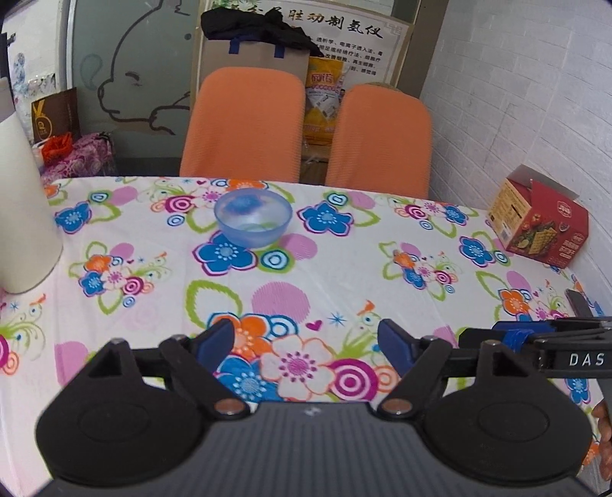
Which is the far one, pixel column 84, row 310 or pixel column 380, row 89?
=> pixel column 380, row 89
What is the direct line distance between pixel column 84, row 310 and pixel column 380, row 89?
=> 95.5cm
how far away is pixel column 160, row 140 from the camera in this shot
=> 124.6cm
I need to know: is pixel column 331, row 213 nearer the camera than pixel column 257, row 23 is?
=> yep
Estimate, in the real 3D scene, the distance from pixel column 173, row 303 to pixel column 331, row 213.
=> 27.2cm
